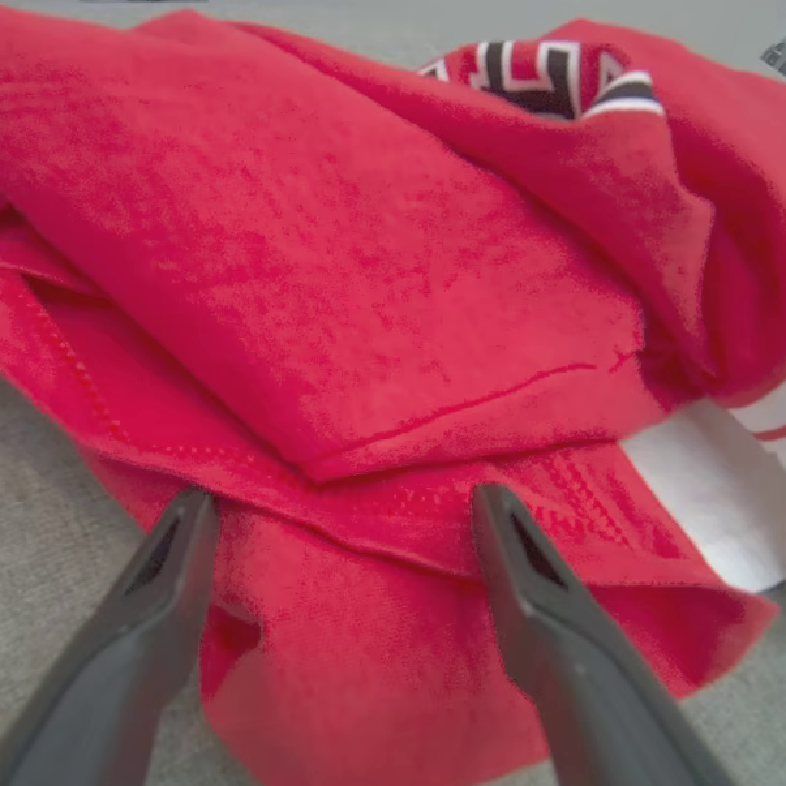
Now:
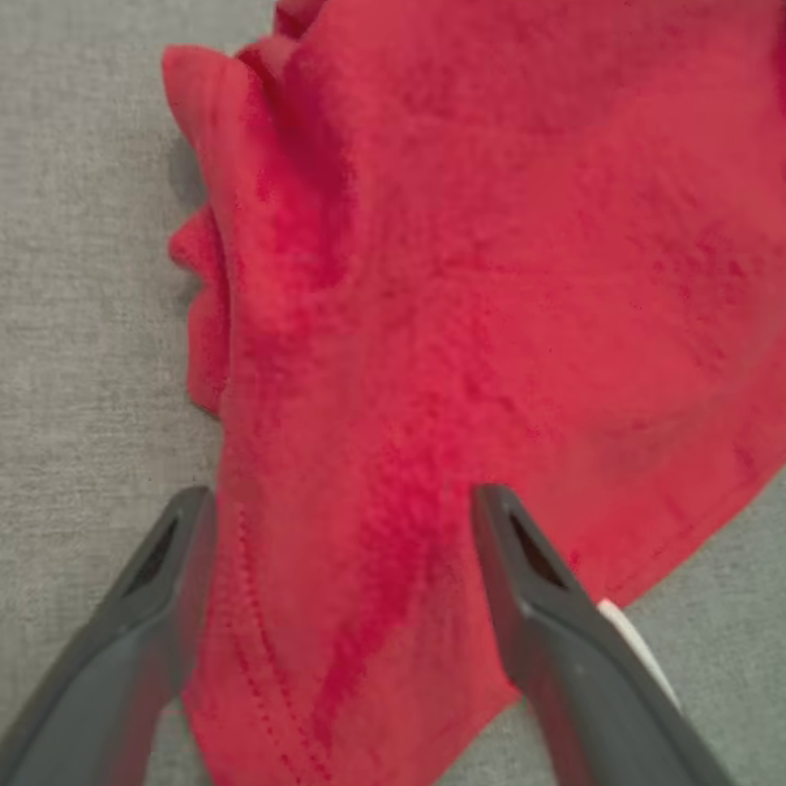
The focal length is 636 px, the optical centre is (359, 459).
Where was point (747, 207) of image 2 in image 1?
hidden
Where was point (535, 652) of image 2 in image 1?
on the gripper
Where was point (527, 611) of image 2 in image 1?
on the gripper
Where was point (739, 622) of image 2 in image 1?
out of view
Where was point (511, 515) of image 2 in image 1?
on the gripper
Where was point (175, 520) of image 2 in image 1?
on the gripper
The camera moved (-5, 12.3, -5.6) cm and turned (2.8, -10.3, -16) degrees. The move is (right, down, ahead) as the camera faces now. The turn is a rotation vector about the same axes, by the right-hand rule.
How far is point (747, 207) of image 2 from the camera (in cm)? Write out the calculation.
Same point in image 1: hidden, so can't triangulate
Depth ≈ 14.9 cm
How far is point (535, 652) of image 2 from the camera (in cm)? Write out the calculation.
Same point in image 1: it moves with the camera, so can't triangulate
Depth ≈ 7.9 cm
